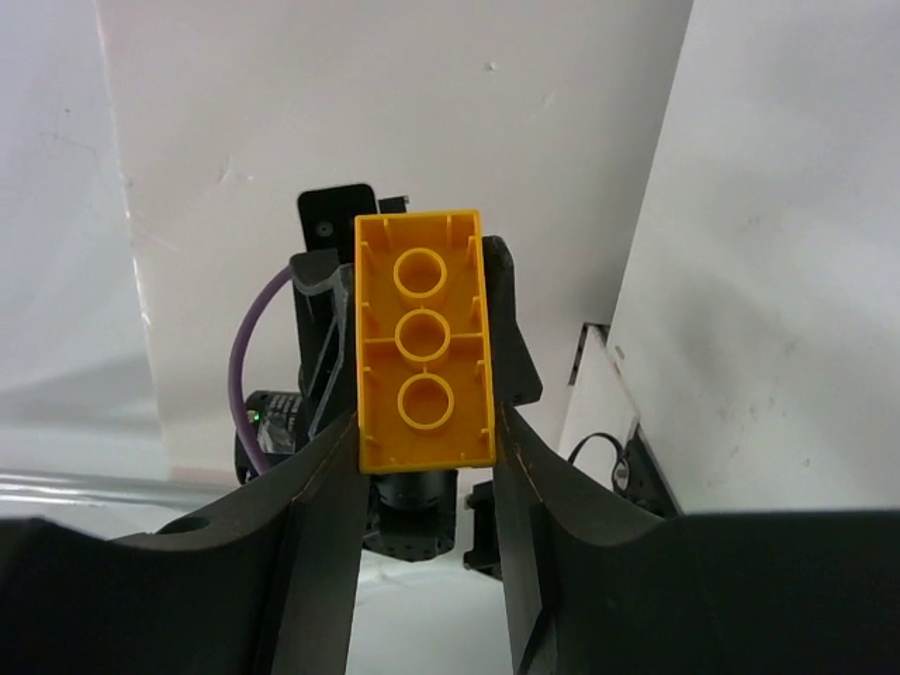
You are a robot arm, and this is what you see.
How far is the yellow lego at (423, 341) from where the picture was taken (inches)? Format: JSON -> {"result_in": 5.2}
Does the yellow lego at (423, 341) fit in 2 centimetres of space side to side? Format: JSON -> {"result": false}
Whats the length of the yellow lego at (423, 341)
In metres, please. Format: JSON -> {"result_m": 0.060}
